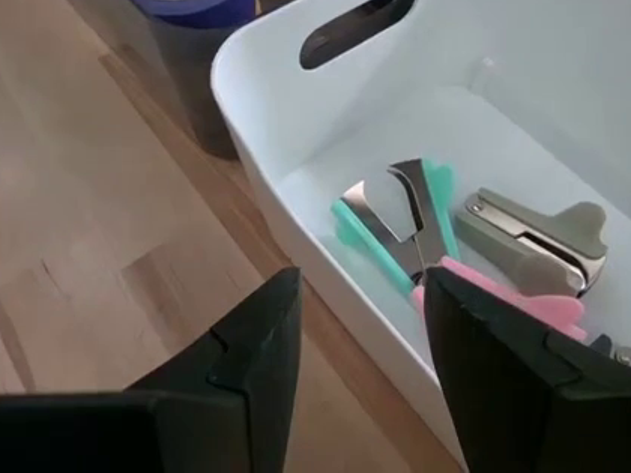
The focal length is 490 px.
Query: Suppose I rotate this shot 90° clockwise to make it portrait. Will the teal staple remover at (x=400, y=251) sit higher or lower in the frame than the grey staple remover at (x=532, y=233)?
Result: higher
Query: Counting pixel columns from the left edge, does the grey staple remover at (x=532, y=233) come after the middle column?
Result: yes
